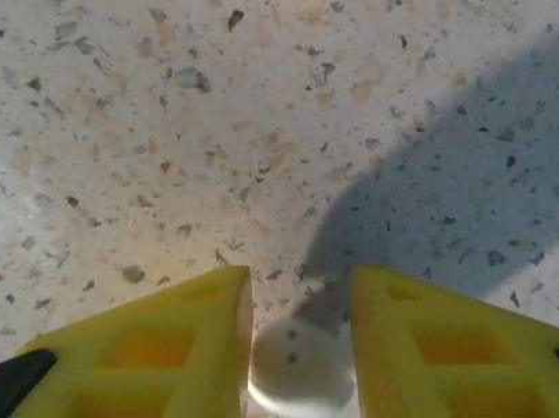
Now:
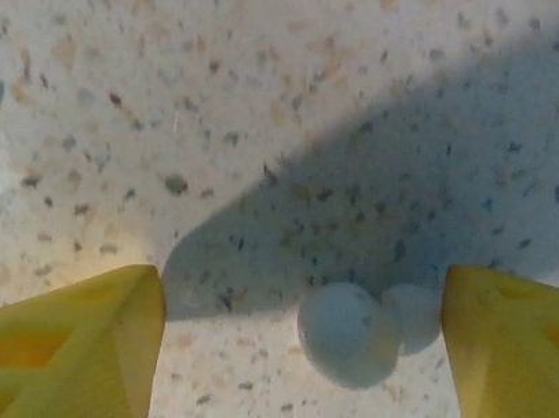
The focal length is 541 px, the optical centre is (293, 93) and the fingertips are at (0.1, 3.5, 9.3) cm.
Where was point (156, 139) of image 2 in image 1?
[112, 234]
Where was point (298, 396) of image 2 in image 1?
out of view
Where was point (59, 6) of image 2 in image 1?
[15, 119]
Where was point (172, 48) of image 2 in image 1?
[125, 152]
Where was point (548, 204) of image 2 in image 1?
[482, 268]
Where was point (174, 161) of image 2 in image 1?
[130, 253]
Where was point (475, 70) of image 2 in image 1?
[409, 154]
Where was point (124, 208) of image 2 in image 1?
[84, 298]
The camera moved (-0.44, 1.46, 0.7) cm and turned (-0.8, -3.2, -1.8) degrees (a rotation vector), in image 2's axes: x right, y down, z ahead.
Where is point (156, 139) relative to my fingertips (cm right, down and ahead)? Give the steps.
Same point in image 1: (112, 234)
Lens distortion: small
With the camera's turn undone = (112, 234) rotated by (0.8, 3.2, 1.8) degrees = (141, 218)
Parallax in y = 218 - 139 = 79 px
Pixels from centre = 218 - 93 = 125 px
Depth = (focal length · move down - pixels from centre · move ahead) / parallax = (541 · 1.46 - 125 · 0.7) / 79 = (789.86 - 87.5) / 79 = 702.36 / 79 = 8.9 cm
Right of the camera = (x - centre x) · depth / focal length = (156 - 293) · 8.9 / 541 = -2.3 cm
Down from the camera = (y - centre y) · depth / focal length = (139 - 93) · 8.9 / 541 = 0.8 cm
Offset = (right, down, depth) - fingertips = (-2.3, 0.8, 8.9) - (0.1, 3.5, 9.3) = (-2.4, -2.7, -0.4) cm
If I closed now, would that point be between the fingertips? no
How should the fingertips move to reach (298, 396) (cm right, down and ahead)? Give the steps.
Same point in image 1: out of view, so can't triangulate
Depth ≈ 10.5 cm
Right of the camera = (x - centre x) · depth / focal length = (298 - 293) · 10.5 / 541 = 0.1 cm
Down from the camera = (y - centre y) · depth / focal length = (396 - 93) · 10.5 / 541 = 5.9 cm
Offset = (right, down, depth) - fingertips = (0.1, 5.9, 10.5) - (0.1, 3.5, 9.3) = (0.0, 2.4, 1.2) cm
If I closed now, would that point be between the fingertips? no
